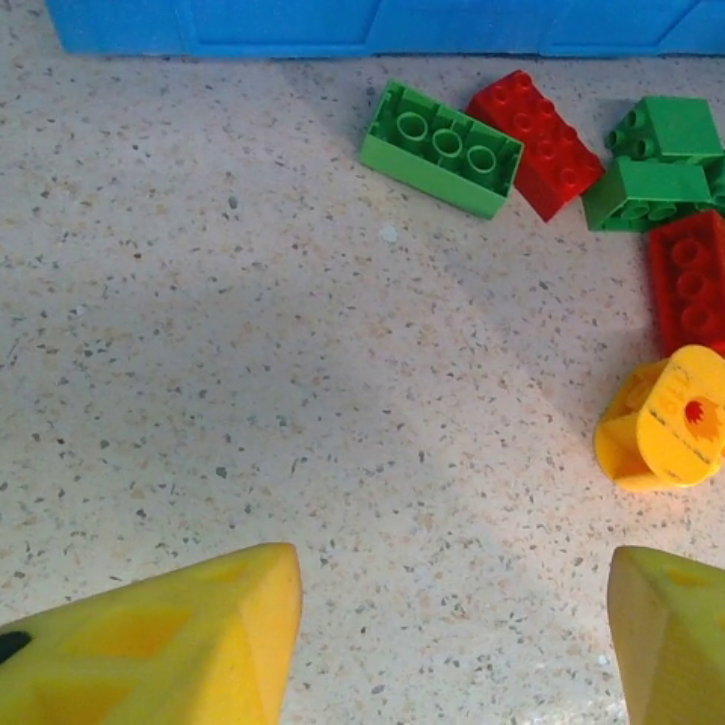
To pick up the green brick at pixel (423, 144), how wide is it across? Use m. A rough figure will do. Around 0.04 meters across.
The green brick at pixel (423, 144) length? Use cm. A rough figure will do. Roughly 6 centimeters.
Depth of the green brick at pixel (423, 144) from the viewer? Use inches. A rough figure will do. Somewhere near 10 inches.
